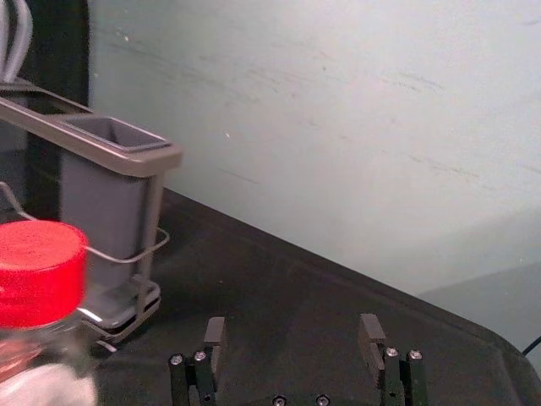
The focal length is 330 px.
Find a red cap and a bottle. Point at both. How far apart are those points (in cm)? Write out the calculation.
Red cap: pixel (42, 253), depth: about 9.6 cm
Bottle: pixel (38, 326), depth: about 9.8 cm
Gap in the image plane: about 2.2 cm
Depth gap = 9.8 - 9.6 = 0.2 cm
Straight-line distance = sqrt(gap in the image plane^2 + depth gap^2) = sqrt(2.2^2 + 0.2^2) = 2.2 cm
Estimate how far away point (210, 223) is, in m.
0.484
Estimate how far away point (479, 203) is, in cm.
66.5
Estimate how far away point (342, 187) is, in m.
0.750
